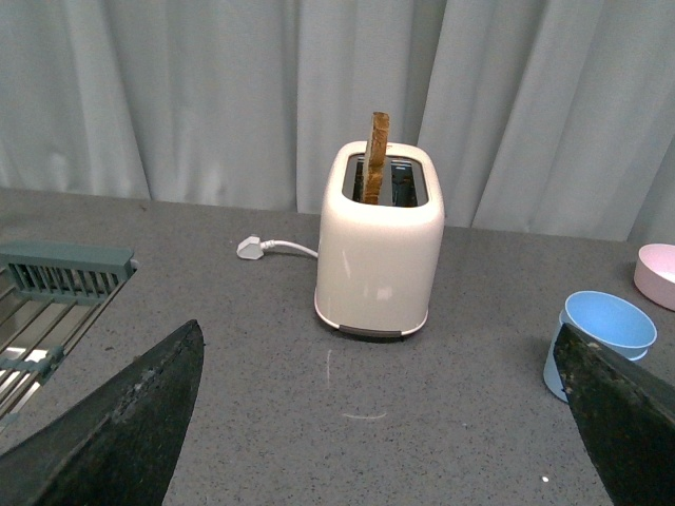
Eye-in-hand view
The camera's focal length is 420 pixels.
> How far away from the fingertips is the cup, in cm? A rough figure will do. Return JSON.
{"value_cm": 42}
